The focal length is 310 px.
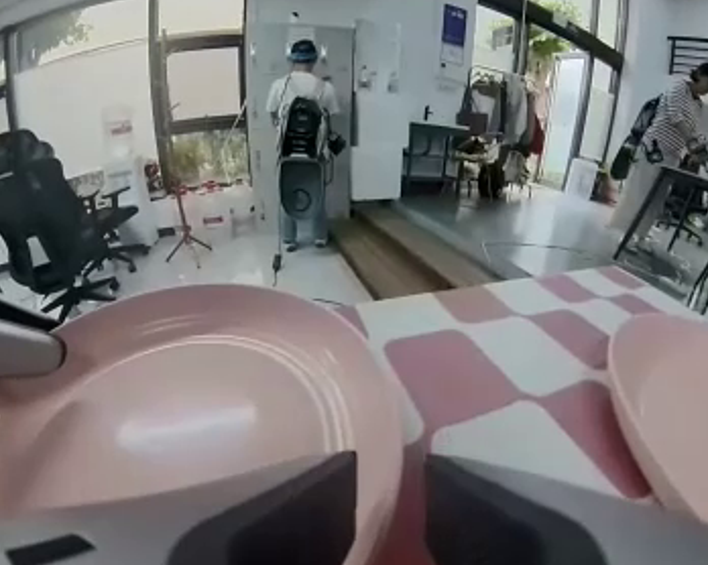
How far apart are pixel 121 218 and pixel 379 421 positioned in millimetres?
2890

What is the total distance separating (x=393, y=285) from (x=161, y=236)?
2.518 metres

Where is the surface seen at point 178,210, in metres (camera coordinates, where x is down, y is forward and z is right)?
(-0.722, 2.843, -1.728)

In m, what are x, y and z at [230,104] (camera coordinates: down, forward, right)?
(-1.791, 2.835, -1.255)

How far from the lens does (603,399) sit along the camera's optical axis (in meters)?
0.160

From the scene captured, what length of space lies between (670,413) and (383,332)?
22.5cm

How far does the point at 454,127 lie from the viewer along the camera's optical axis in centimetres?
313.8

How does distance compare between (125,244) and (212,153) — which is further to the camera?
(212,153)

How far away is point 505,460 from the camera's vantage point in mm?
131

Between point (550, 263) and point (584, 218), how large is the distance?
1864 mm

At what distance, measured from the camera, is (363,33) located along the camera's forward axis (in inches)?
93.53

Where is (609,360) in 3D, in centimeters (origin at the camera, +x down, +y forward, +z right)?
(4.6, 14.7, 15.6)

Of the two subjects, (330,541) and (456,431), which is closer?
(330,541)

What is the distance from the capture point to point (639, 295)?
0.300 meters

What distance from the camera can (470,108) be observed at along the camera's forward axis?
320.1 centimetres

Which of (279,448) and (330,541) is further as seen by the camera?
(279,448)

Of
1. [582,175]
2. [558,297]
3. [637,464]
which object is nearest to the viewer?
[637,464]

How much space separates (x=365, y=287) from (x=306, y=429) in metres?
1.780

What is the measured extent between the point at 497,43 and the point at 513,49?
0.323m

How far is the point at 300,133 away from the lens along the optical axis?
206.2cm

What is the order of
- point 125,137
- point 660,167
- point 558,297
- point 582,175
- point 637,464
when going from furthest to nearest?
point 582,175
point 125,137
point 660,167
point 558,297
point 637,464

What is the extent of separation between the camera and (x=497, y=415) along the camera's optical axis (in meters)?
0.159

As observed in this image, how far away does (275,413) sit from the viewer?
16.3cm
